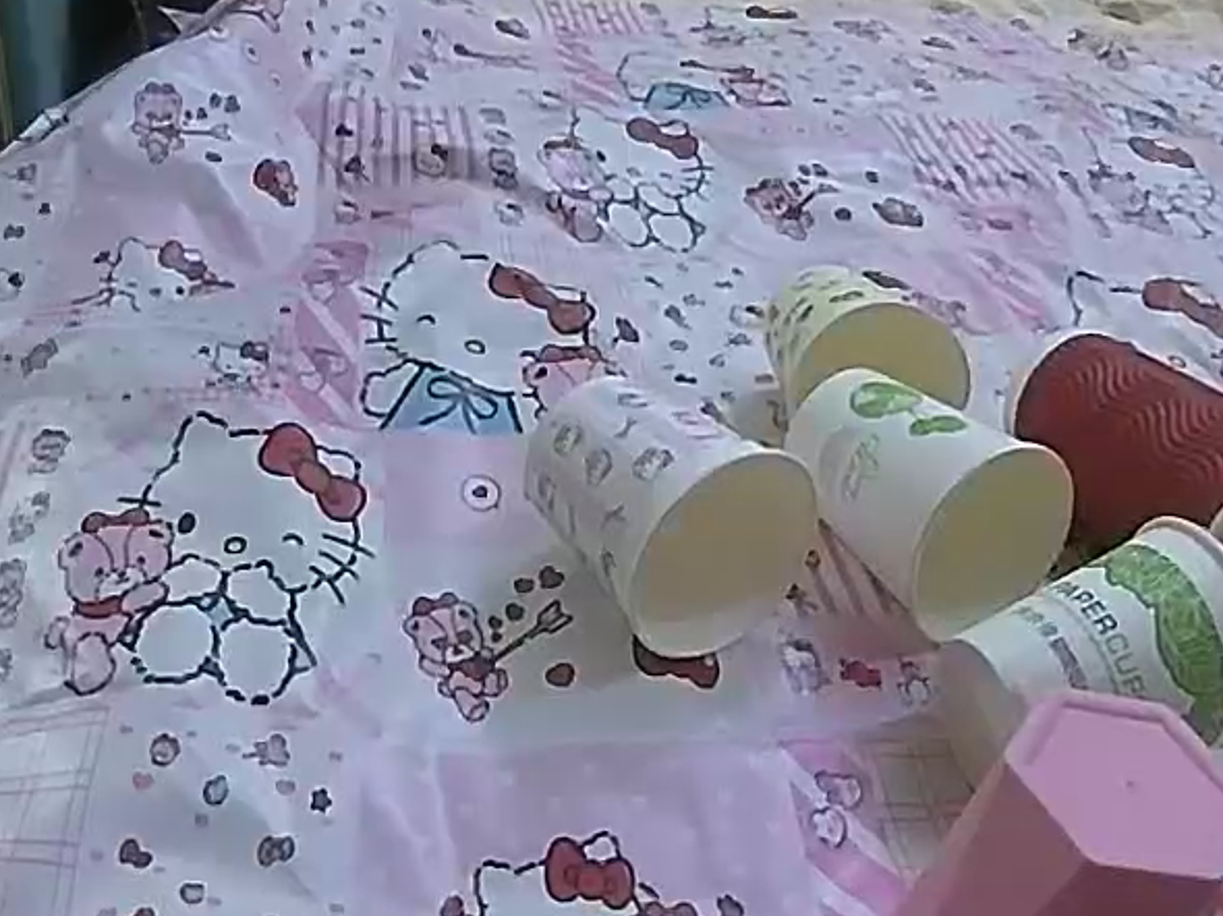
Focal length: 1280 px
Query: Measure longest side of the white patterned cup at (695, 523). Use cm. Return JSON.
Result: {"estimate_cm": 9.0}
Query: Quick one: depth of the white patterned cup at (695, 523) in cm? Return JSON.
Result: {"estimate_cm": 34.9}
